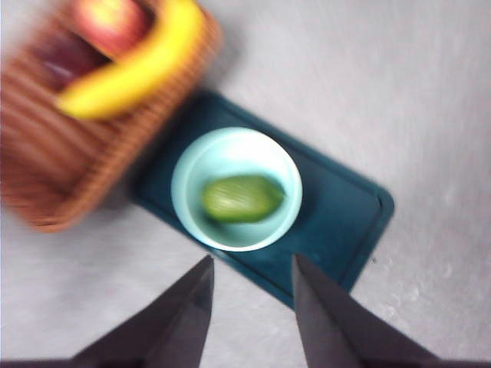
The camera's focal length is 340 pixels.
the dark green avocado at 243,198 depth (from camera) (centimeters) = 33.8
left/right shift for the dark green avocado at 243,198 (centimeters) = left: 0.8
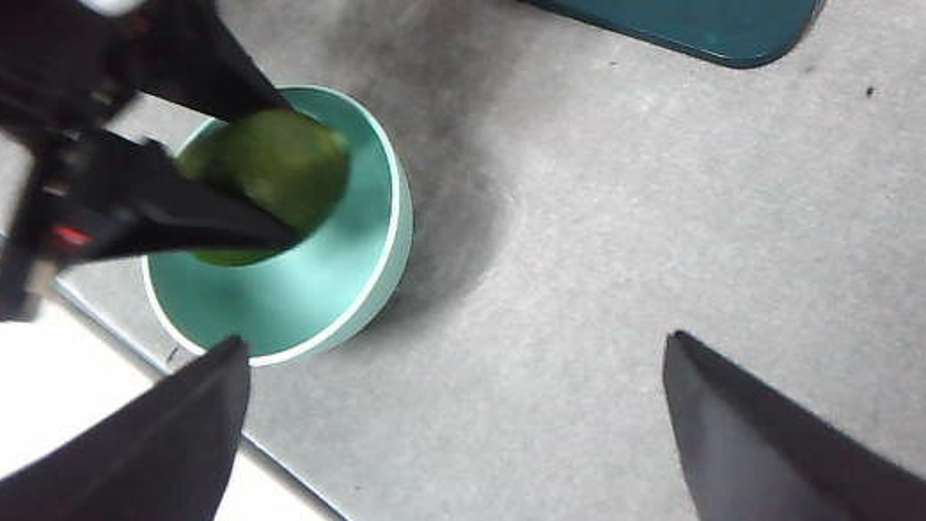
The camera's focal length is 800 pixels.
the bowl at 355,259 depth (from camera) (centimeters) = 35.9
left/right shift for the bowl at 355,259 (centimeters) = left: 4.5
